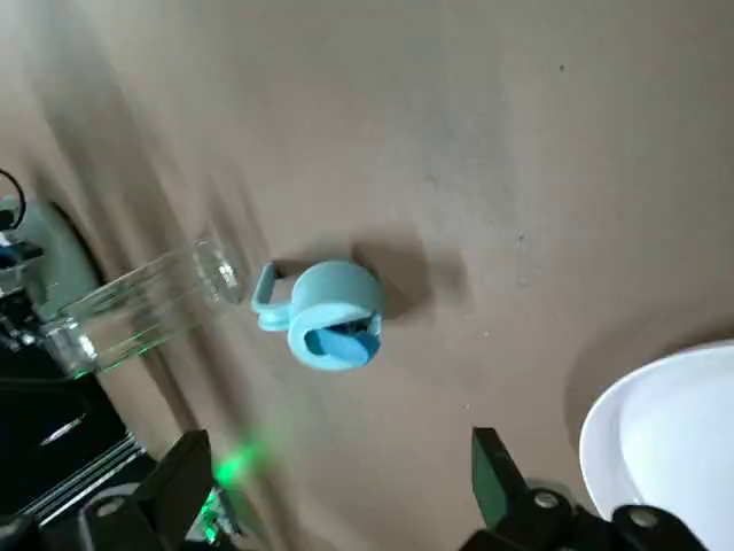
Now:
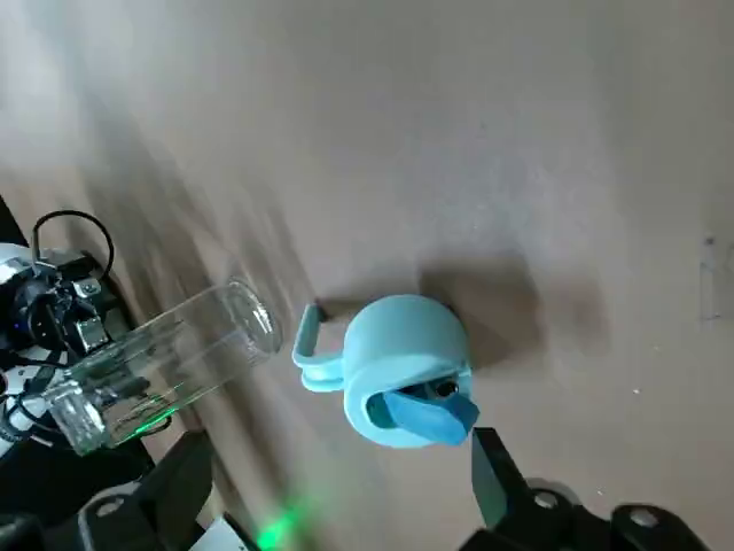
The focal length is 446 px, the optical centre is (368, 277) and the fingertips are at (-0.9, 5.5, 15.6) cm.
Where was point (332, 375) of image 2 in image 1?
[281, 318]
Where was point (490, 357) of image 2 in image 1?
[396, 309]
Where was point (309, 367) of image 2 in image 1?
[264, 312]
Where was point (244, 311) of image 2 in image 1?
[212, 267]
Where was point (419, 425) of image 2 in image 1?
[340, 353]
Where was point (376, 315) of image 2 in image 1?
[317, 273]
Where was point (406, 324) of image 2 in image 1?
[338, 281]
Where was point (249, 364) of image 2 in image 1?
[214, 312]
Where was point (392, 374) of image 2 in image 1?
[324, 316]
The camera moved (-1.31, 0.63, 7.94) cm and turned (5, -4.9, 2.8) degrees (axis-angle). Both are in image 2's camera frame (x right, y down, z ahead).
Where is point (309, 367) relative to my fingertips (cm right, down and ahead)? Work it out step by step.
Same point in image 1: (264, 312)
Lens distortion: small, but the parallax is too slight for a reliable depth
Depth by eye ≈ 24.7 cm
Right of the camera = (x − centre x) × depth / focal length = (309 − 368) × 24.7 / 446 = -3.3 cm
Down from the camera = (y − centre y) × depth / focal length = (367 − 277) × 24.7 / 446 = 5.0 cm
Offset = (right, down, depth) − fingertips = (-3.3, 5.0, 24.7) − (-0.9, 5.5, 15.6) = (-2.4, -0.5, 9.1) cm
Between the fingers? no
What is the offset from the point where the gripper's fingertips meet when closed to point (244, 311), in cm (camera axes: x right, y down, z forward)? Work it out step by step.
Same point in image 1: (212, 267)
Lens distortion: small, but the parallax is too slight for a reliable depth
Depth by eye ≈ 36.7 cm
Right of the camera = (x − centre x) × depth / focal length = (244 − 368) × 36.7 / 446 = -10.2 cm
Down from the camera = (y − centre y) × depth / focal length = (311 − 277) × 36.7 / 446 = 2.8 cm
Offset = (right, down, depth) − fingertips = (-10.2, 2.8, 36.7) − (-0.9, 5.5, 15.6) = (-9.3, -2.7, 21.1) cm
Between the fingers? no
